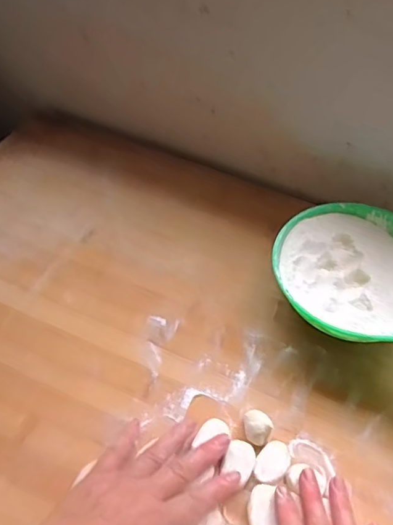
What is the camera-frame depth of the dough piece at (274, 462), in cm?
42.0
